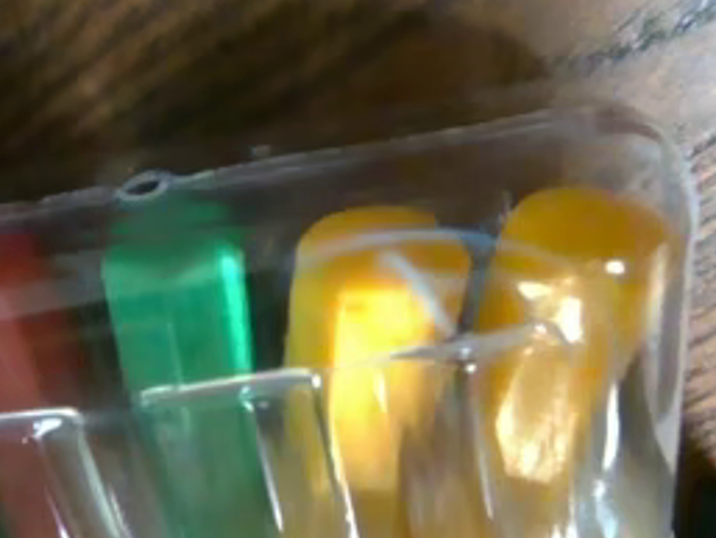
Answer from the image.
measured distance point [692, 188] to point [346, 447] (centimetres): 3.7
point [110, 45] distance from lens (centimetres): 7.0
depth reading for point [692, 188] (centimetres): 7.9
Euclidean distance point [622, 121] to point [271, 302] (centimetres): 3.4
